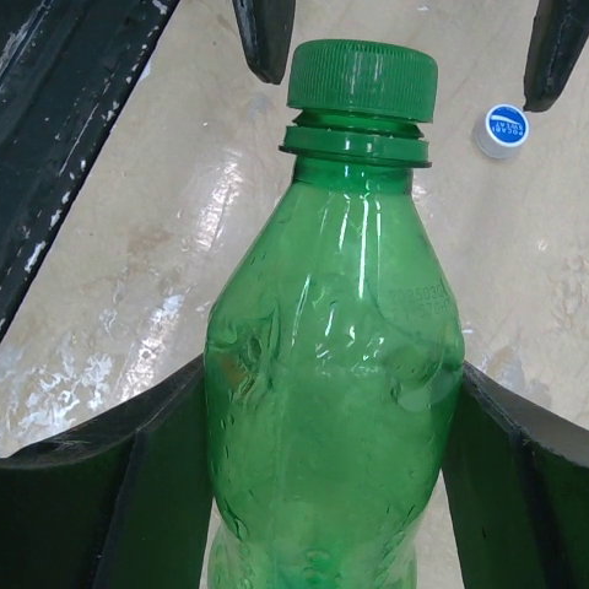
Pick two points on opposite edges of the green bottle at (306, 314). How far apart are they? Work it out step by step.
Real size ~ 5.4 cm
Edge pixels: (211, 314), (457, 314)
Size in pixels = 457 - 211 = 246 px
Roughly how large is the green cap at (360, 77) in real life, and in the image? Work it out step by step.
Real size ~ 2.8 cm
Edge pixels: (291, 70), (435, 86)
Size in pixels = sqrt((435 - 291)**2 + (86 - 70)**2) = 145 px
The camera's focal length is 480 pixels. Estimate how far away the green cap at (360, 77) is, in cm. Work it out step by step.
Depth = focal length * real size / size in pixels = 480 * 2.8 / 145 = 9.3 cm
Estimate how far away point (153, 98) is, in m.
0.282
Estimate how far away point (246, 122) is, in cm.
28.8
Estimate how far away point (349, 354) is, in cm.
9.3
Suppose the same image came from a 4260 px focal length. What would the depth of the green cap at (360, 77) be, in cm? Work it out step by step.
Depth = focal length * real size / size in pixels = 4260 * 2.8 / 145 = 82.3 cm
